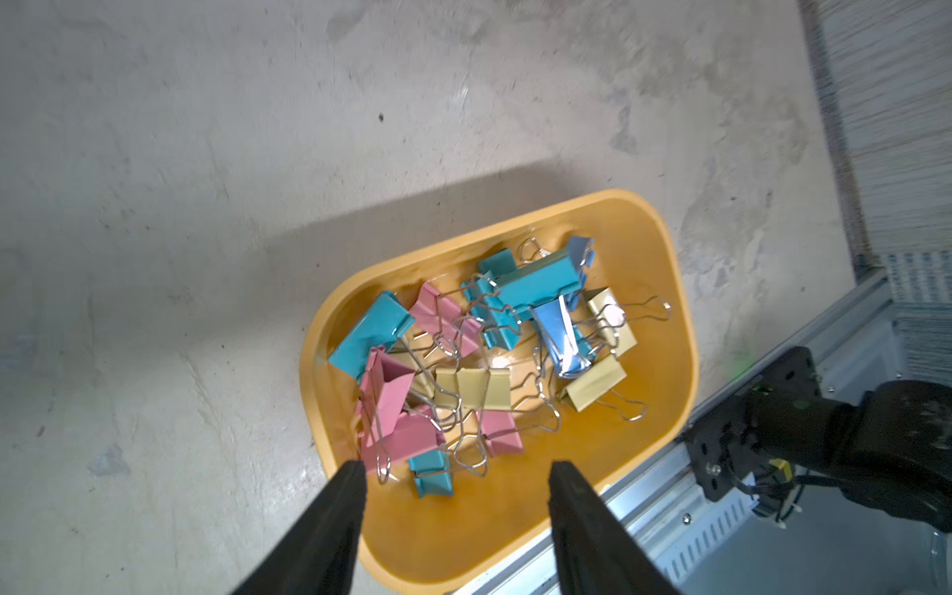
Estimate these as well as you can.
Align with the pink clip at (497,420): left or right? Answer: The answer is right.
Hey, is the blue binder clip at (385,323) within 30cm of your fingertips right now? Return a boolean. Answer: True
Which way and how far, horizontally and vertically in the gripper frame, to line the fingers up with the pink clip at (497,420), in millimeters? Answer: You'd move 25mm to the right and 88mm down.
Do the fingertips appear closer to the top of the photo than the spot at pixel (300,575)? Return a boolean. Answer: True.
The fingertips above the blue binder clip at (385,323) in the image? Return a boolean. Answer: False.
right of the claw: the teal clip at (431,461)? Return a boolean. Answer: False
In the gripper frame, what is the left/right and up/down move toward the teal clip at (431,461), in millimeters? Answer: You'd move 18mm to the left and 98mm down.
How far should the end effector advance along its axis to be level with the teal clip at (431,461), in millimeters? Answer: That'd be 79mm.
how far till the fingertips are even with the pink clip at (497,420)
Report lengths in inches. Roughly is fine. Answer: Close to 4in.
